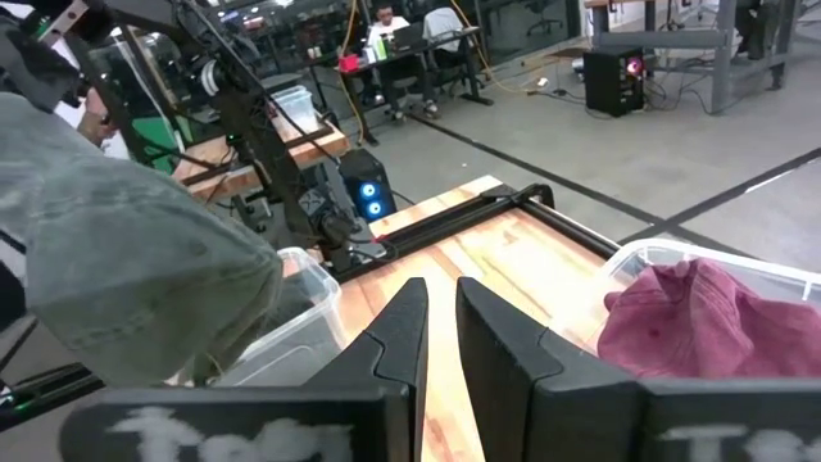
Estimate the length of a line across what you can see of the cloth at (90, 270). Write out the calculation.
Physical span ≈ 11.1 cm
Opposite edges: (51, 331), (156, 171)
Span in pixels = √((156 − 51)² + (331 − 171)²) = 191 px
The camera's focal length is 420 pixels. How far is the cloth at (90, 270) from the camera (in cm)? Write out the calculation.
Distance = focal length × physical span / span in pixels = 420 × 11.1 / 191 = 24.4 cm
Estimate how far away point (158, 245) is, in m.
0.26
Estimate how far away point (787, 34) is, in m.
2.79
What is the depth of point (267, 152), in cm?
62.7
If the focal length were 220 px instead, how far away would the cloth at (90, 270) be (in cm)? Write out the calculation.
Distance = focal length × physical span / span in pixels = 220 × 11.1 / 191 = 12.8 cm
